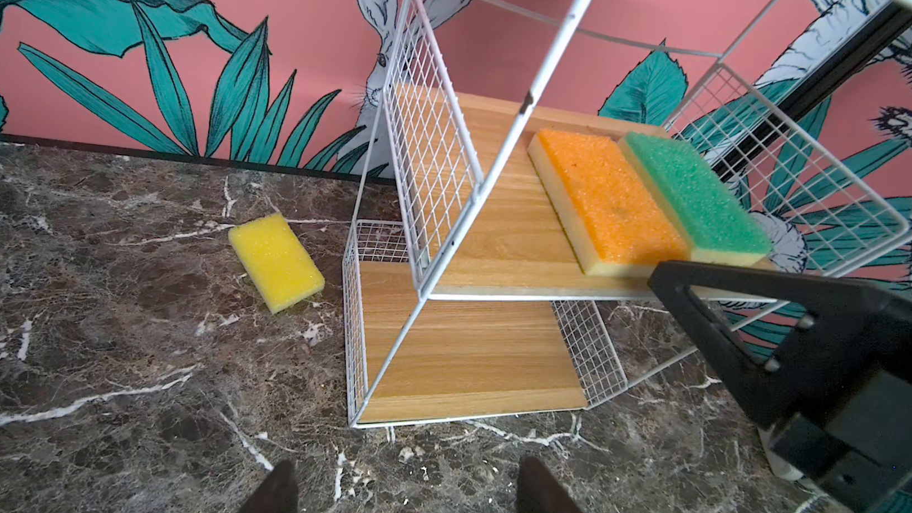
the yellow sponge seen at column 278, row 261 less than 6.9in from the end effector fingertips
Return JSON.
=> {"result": false}
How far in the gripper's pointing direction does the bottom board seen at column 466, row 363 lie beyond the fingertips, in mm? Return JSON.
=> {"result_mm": 293}
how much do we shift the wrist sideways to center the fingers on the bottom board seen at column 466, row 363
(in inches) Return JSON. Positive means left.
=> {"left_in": -2.9}
